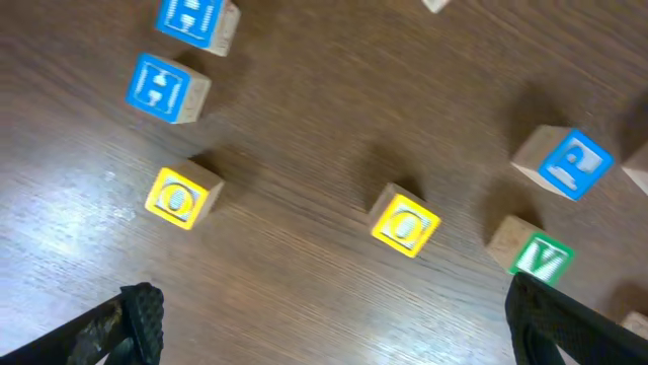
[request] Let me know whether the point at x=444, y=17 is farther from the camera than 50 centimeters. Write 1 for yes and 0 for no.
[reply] 0
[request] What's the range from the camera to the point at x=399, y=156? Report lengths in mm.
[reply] approximately 217 millimeters
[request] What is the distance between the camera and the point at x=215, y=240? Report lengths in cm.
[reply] approximately 23.7 centimeters
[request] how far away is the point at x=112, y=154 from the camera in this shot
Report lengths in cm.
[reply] approximately 22.5 centimeters
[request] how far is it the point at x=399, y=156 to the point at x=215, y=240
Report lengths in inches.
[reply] approximately 5.6 inches
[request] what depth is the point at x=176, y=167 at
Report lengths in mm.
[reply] approximately 201 millimeters
